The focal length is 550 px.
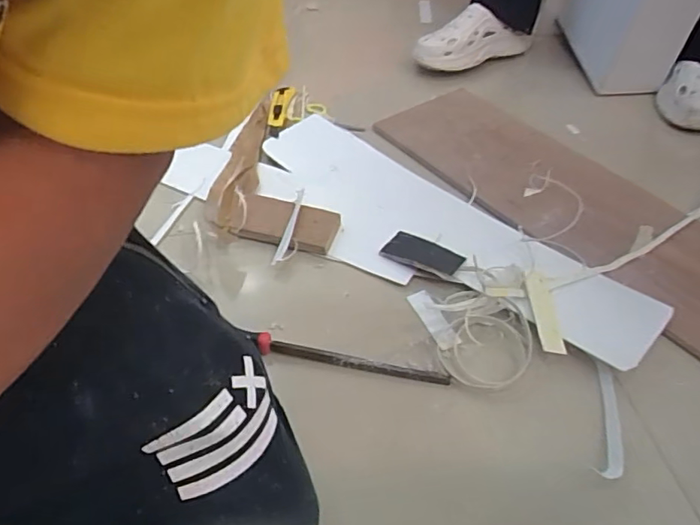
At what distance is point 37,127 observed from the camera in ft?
0.640

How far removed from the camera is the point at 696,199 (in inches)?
33.88

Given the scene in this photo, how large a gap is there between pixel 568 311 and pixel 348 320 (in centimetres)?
39.1

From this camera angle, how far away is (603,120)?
3.160 ft

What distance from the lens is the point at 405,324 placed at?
64.7 centimetres

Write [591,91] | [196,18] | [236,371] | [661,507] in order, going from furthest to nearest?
[591,91]
[661,507]
[236,371]
[196,18]

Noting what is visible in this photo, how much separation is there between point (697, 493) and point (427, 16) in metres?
1.114

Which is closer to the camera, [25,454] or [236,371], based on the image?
[25,454]

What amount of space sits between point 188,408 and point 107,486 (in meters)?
0.068

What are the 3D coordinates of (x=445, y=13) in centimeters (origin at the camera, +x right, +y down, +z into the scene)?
(24.6, -64.6, 142.5)

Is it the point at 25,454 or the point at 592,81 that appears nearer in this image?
the point at 25,454

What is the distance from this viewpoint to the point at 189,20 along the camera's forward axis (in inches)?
7.57

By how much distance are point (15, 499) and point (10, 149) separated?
0.798 ft

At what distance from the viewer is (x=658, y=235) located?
759 mm

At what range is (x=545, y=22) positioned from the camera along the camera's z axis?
3.777 ft

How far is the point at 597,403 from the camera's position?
1.941ft

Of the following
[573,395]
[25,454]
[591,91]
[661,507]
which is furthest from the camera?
[591,91]

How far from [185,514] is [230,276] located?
38.5 cm

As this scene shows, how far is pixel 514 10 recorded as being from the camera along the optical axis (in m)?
1.057

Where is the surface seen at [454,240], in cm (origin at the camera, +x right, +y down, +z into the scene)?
(13.7, -2.9, 72.4)

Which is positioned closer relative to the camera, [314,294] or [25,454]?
[25,454]

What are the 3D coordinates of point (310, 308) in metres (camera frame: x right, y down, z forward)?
(-0.048, 0.056, 0.669)

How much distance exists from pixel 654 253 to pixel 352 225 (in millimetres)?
414
